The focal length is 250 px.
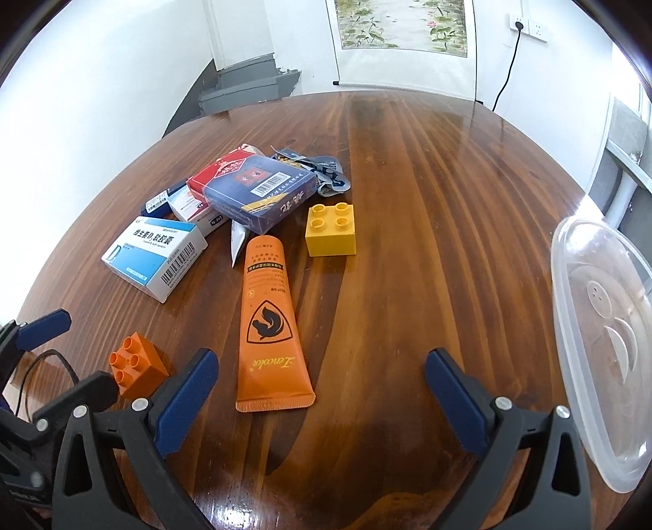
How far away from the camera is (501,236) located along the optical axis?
15.7cm

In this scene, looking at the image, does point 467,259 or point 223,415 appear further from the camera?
point 467,259

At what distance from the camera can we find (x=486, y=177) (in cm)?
21.1

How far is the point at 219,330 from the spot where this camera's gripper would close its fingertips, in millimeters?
63

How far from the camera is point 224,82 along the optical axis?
1.448 meters

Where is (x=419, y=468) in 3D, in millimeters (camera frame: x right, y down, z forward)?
(43, 84, 82)

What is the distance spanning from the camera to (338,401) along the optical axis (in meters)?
0.108

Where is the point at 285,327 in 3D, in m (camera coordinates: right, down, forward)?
(-0.017, 0.024, 0.120)

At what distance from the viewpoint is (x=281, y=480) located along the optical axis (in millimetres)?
86

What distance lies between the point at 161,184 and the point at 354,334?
1.171 feet

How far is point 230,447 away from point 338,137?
0.347 metres

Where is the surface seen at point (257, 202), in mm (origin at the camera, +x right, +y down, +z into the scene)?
(-40, -48, 149)

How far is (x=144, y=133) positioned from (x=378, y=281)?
190.5 centimetres

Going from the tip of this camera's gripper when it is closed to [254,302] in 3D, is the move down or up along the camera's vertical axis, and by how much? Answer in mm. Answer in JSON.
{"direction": "up", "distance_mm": 24}

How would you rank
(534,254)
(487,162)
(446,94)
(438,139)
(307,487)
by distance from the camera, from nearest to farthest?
(307,487)
(534,254)
(487,162)
(438,139)
(446,94)

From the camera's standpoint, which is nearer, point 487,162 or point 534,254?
point 534,254

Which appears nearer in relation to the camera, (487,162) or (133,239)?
(133,239)

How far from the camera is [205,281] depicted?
16.7cm

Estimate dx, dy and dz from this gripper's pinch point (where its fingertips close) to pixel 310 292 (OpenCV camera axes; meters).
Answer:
(-0.007, -0.028, 0.020)

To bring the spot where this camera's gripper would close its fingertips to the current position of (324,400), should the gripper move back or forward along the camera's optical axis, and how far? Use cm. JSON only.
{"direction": "back", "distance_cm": 2.0}

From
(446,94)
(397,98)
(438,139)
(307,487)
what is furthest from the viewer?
(446,94)

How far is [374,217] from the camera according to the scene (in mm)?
184

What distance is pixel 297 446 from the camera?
9.6 centimetres

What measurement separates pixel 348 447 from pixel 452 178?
0.794 feet

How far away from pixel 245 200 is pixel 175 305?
0.292ft

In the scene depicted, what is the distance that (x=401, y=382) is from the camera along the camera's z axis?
0.357 ft

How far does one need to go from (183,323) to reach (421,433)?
153 mm
